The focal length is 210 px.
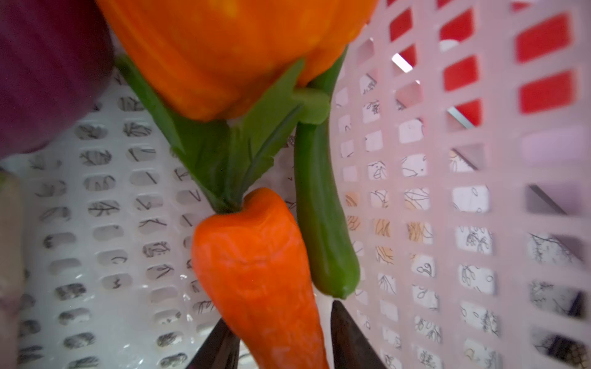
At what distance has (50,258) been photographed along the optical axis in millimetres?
77

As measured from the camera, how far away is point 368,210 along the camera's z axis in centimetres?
8.4

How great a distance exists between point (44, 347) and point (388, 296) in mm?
132

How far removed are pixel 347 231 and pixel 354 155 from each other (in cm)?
3.0

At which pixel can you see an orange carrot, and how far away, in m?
(256,271), 0.056 m

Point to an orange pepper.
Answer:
(223, 47)

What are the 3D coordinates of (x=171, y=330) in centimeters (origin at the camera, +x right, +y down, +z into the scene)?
(-5.0, 5.5, 8.9)

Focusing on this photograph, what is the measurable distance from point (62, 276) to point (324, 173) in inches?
4.19

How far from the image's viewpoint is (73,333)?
0.261ft

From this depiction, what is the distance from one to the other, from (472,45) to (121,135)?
11.5 cm

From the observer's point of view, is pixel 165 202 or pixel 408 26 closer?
pixel 408 26

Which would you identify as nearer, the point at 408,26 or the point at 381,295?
the point at 408,26

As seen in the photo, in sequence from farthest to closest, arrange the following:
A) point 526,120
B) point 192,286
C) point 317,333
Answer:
point 192,286 → point 317,333 → point 526,120

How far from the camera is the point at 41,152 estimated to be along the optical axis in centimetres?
7.5

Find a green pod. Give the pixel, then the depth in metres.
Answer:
(322, 239), 0.083 metres

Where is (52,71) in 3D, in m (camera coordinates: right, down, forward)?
(-0.057, -0.028, 0.050)

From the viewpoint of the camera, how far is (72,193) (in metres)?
0.08

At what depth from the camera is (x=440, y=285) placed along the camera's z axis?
0.06 metres

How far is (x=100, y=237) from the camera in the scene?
3.18 inches

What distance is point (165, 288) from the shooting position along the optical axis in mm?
88
